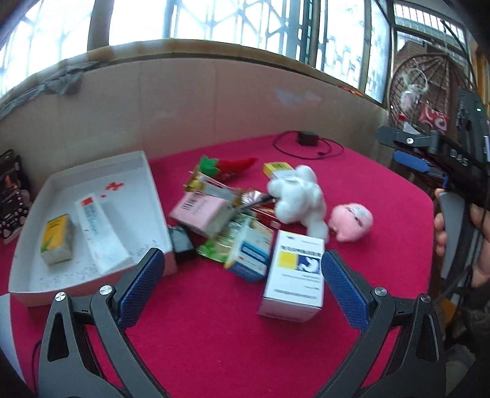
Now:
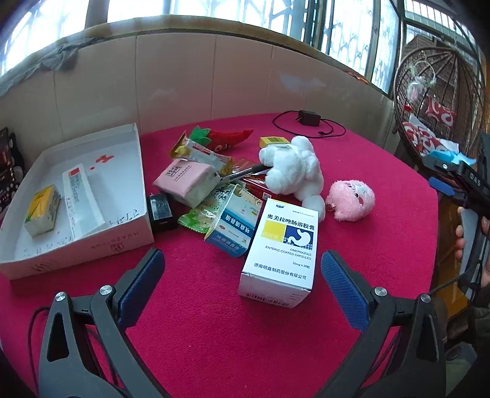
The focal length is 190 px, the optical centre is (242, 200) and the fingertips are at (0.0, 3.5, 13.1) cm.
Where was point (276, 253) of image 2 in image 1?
[291, 279]
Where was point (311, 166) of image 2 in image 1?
[316, 197]
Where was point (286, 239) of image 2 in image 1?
[298, 266]
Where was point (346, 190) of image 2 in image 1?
[346, 215]
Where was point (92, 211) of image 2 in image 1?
[114, 244]
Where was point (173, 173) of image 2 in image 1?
[189, 206]
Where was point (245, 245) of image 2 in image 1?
[261, 272]
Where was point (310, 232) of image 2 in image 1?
[317, 259]
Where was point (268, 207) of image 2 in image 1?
[281, 239]
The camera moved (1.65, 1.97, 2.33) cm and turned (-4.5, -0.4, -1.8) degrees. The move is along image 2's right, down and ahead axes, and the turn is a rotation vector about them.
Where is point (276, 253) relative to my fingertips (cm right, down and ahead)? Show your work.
Same point in image 1: (291, 279)
Lens distortion: too large to triangulate
Estimated depth ≈ 13.1 cm
Right of the camera ≈ 2.5 cm
Down from the camera ≈ 3.8 cm
From the fingertips = (right, down, depth) - fingertips = (2.5, 3.8, 13.1) - (0.0, 3.5, 13.1) = (2.5, 0.3, 0.0) cm
Between the fingers? maybe
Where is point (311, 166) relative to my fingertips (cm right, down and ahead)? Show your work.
Same point in image 1: (316, 197)
Lens distortion: too large to triangulate
Estimated depth ≈ 19.5 cm
Right of the camera ≈ 7.5 cm
Down from the camera ≈ -3.7 cm
From the fingertips = (right, down, depth) - fingertips = (7.5, -3.7, 19.5) - (0.0, 3.5, 13.1) = (7.5, -7.2, 6.4) cm
Between the fingers? no
